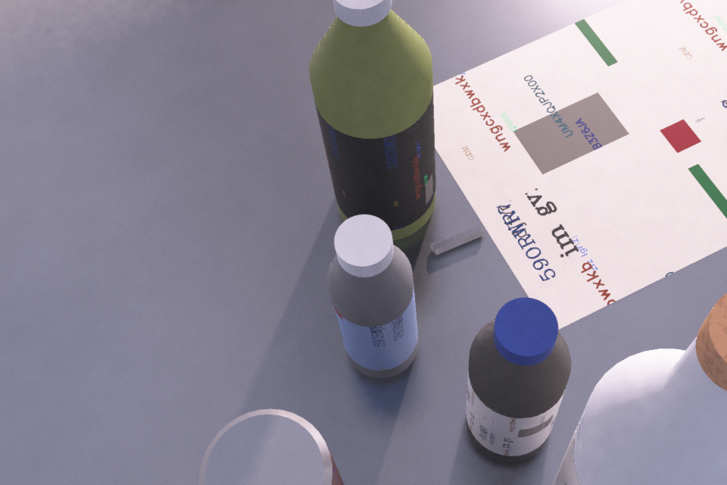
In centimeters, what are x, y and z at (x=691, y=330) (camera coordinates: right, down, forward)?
(20.9, 5.6, 59.8)

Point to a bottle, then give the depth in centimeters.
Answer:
[373,298], 50.0 centimeters

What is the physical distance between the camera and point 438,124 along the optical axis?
685 millimetres

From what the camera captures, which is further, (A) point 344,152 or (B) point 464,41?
(B) point 464,41

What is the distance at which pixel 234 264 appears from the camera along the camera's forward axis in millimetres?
646

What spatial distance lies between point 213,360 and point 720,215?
1.158 feet

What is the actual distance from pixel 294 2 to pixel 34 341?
329 mm

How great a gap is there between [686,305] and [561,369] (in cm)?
17.5

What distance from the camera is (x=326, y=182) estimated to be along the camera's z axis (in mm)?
671

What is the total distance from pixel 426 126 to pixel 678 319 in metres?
0.208

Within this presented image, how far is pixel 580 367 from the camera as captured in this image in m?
0.593

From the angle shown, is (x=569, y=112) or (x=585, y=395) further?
(x=569, y=112)

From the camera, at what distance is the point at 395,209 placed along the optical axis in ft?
1.992

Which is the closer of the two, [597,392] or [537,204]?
[597,392]

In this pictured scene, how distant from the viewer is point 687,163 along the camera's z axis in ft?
2.143

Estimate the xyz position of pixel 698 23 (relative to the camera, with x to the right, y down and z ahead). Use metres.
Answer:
(0.253, -0.165, 0.707)

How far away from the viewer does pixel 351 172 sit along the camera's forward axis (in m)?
0.573

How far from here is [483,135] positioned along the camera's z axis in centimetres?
67.8
